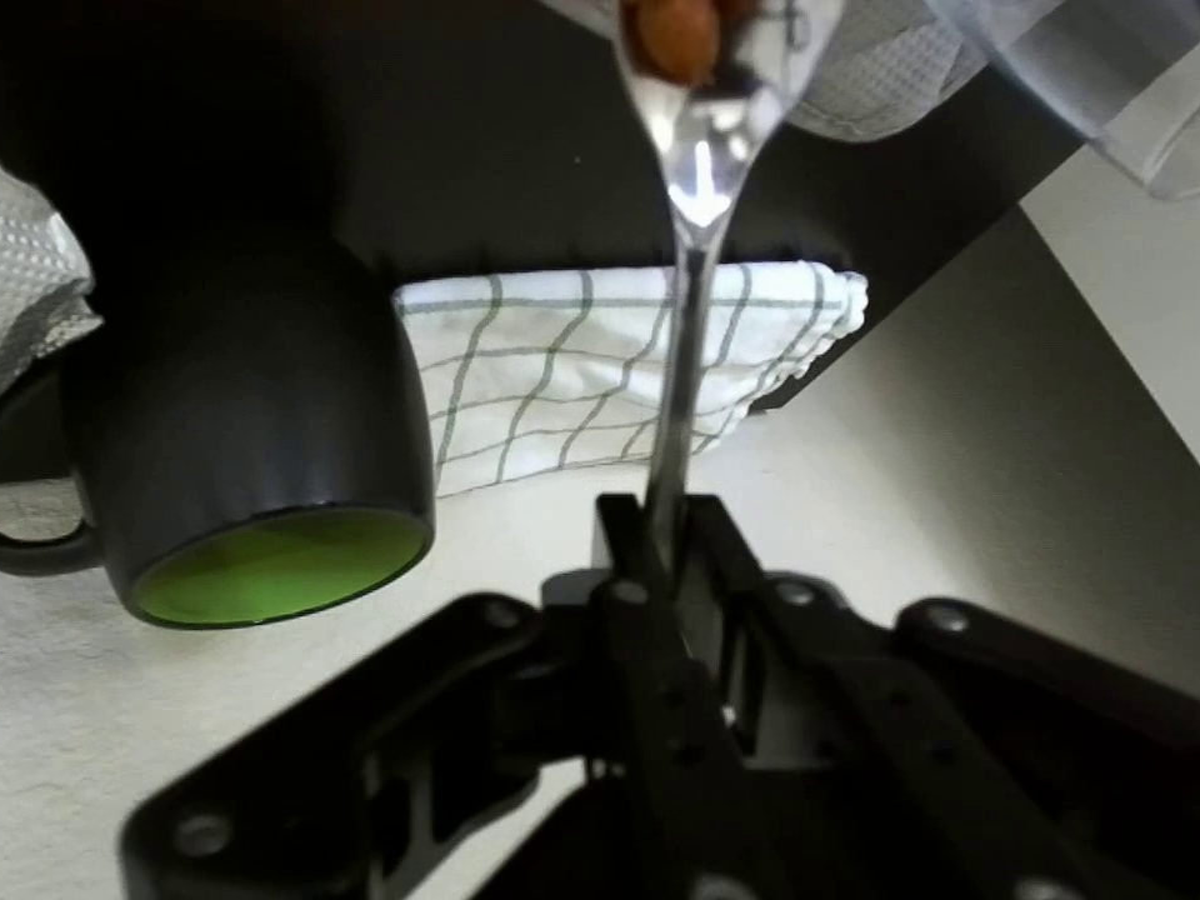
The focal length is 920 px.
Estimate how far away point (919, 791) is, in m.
0.08
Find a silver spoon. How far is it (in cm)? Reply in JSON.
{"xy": [713, 123], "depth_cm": 13.5}
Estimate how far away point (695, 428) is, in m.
0.46
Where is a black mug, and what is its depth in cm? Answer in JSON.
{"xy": [240, 385], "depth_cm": 23.0}
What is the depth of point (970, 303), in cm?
62.6
